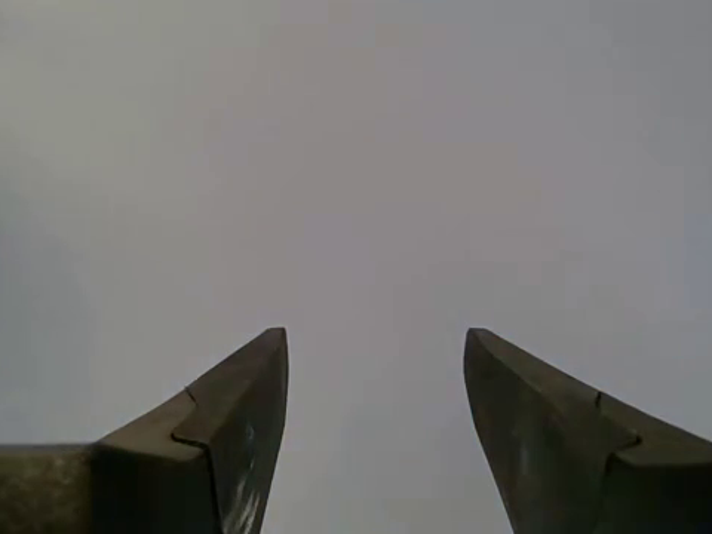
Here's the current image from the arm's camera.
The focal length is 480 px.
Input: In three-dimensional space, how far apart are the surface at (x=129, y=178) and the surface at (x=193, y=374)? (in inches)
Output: Roughly 5.3 in.
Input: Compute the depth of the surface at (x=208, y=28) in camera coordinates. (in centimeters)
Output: 29.7 cm, roughly.
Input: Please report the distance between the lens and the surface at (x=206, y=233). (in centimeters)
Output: Roughly 26.9 cm from the viewpoint.
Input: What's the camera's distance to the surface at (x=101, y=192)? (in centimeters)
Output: 30.4 cm, roughly.
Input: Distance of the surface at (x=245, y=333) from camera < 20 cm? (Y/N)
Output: N
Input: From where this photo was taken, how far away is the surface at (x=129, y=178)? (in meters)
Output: It's about 0.297 m away.
